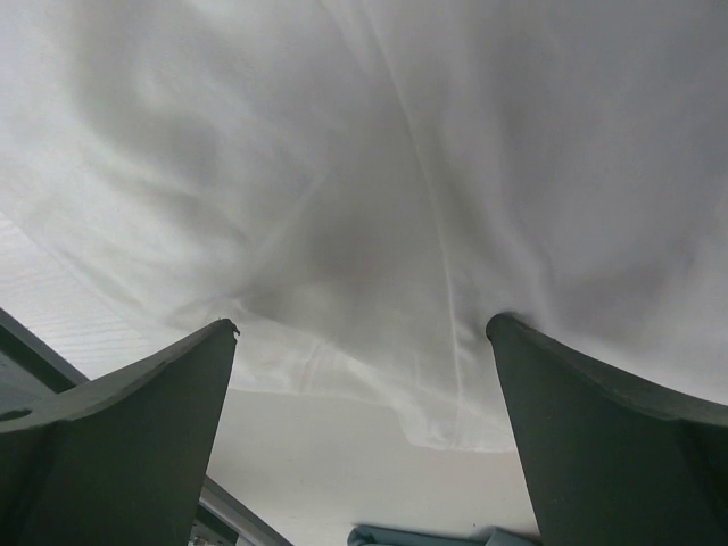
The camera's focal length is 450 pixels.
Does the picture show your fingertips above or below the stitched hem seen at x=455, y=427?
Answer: The fingertips appear above the stitched hem seen at x=455, y=427 in the picture.
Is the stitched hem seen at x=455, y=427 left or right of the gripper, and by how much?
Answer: 4 cm right to line up with the stitched hem seen at x=455, y=427.
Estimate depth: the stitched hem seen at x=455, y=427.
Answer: Approximately 19 cm.
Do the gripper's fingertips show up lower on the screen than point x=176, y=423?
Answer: No.
